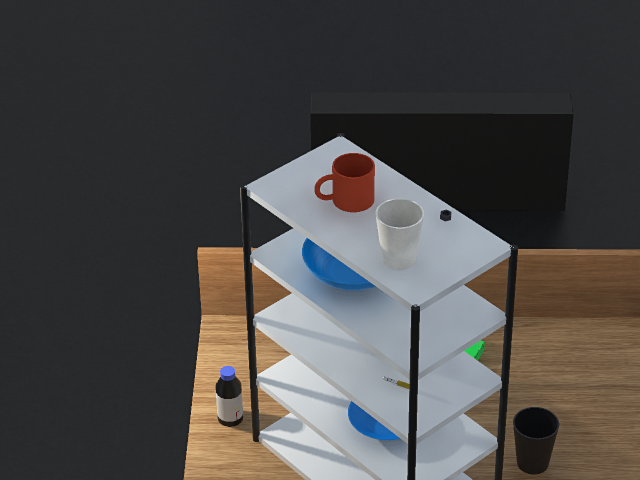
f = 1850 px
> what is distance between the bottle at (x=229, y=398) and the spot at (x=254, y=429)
approx. 0.08 m
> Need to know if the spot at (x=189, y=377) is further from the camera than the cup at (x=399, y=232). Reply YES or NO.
YES
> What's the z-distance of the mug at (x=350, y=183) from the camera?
approx. 3.25 m
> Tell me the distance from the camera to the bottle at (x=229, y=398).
approx. 3.74 m
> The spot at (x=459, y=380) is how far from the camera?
approx. 3.41 m
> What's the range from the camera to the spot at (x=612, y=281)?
approx. 4.08 m
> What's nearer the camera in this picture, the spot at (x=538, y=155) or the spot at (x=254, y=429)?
the spot at (x=254, y=429)
